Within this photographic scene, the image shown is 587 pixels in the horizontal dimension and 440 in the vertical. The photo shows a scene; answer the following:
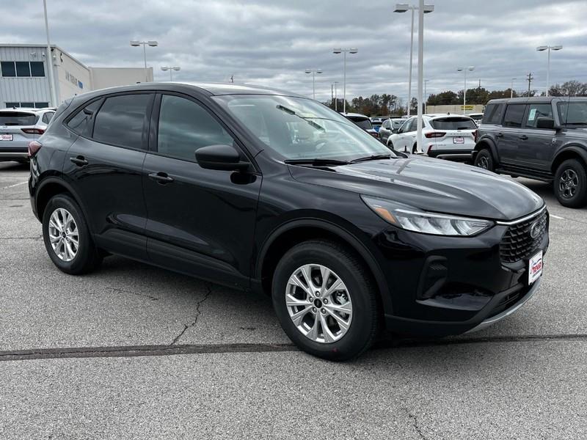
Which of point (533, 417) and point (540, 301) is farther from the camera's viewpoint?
point (540, 301)

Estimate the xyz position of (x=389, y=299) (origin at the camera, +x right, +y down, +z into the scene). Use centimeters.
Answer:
(54, 45, 310)

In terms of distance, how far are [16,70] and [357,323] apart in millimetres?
55344

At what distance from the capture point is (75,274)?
5.16 metres

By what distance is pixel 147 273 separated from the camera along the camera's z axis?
17.5 ft

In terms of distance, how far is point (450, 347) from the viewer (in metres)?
3.67

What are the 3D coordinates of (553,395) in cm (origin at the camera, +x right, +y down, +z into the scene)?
(143, 96, 303)

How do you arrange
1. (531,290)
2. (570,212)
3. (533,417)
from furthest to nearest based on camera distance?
(570,212)
(531,290)
(533,417)

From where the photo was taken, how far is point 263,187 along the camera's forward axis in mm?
3580

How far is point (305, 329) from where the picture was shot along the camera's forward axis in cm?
349

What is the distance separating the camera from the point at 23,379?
3.21 m

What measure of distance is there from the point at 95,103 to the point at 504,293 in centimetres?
380

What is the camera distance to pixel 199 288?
4852 mm

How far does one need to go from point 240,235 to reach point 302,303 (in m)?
0.64

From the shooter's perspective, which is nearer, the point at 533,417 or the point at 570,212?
the point at 533,417

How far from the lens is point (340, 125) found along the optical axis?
4.68 metres

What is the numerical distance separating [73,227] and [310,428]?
324cm

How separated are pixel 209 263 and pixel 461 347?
5.92 ft

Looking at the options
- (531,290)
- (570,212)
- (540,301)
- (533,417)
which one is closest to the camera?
(533,417)

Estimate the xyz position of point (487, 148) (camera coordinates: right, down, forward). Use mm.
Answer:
(3969, -1463, 11297)

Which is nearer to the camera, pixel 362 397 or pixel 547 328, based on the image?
pixel 362 397

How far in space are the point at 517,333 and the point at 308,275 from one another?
1631 millimetres

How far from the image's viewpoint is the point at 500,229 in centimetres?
309
